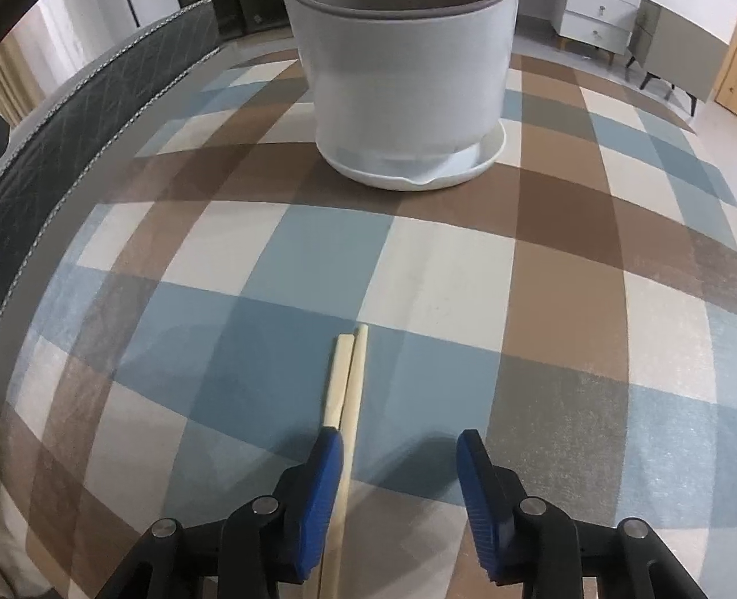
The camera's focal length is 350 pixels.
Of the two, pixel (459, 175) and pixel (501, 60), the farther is pixel (459, 175).
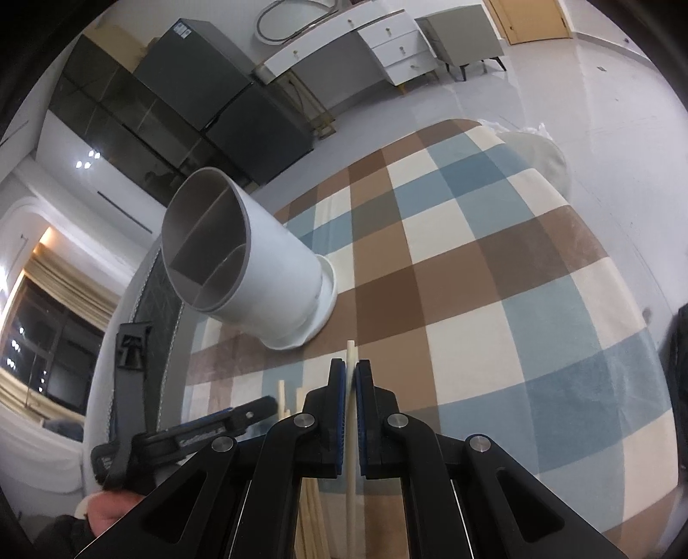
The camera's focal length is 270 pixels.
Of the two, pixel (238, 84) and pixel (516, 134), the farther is pixel (238, 84).
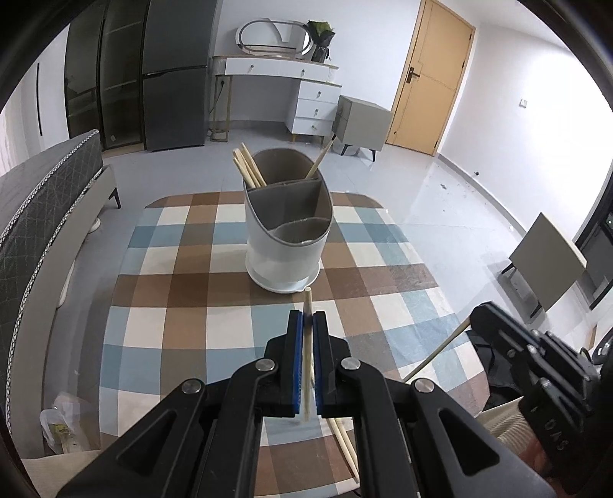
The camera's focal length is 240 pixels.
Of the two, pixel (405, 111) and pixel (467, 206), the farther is pixel (405, 111).
